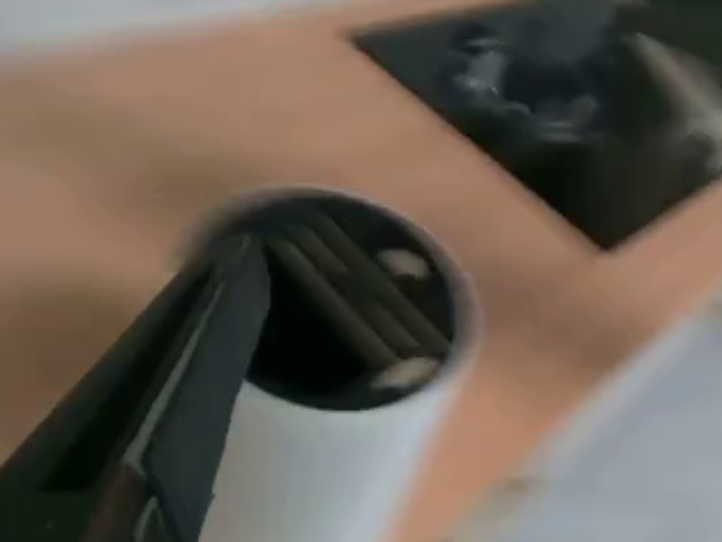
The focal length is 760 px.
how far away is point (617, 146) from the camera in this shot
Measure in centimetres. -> 92.8 centimetres or so.
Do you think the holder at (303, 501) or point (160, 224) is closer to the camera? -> Pretty sure it's the holder at (303, 501).
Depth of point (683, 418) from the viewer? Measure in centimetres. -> Around 168.6 centimetres.
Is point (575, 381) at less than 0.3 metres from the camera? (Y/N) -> N
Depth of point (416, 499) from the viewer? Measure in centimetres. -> 52.2 centimetres from the camera.
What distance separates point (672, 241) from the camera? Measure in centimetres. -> Approximately 83.0 centimetres.
